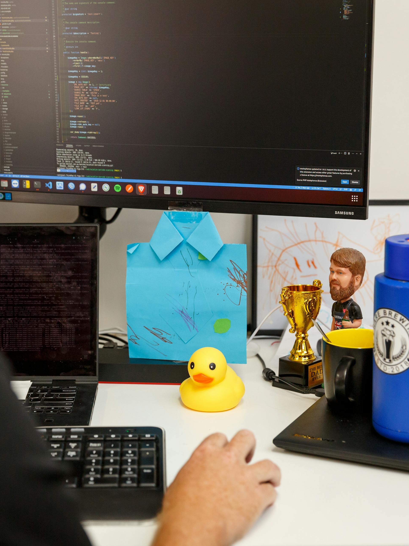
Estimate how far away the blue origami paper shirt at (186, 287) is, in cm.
104.4
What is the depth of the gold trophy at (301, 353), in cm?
98.4
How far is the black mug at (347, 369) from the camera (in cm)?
82.9
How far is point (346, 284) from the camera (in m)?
1.043
